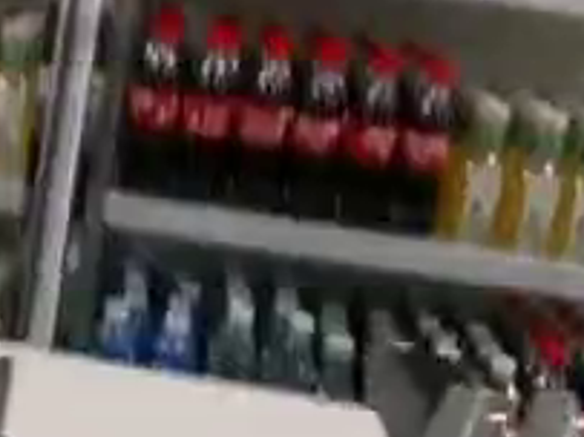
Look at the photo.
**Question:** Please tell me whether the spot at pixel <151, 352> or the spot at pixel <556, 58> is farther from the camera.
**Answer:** spot at pixel <556, 58>

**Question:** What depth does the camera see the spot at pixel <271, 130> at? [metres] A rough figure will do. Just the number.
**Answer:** 1.2

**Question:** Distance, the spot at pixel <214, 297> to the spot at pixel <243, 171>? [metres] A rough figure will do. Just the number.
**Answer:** 0.2

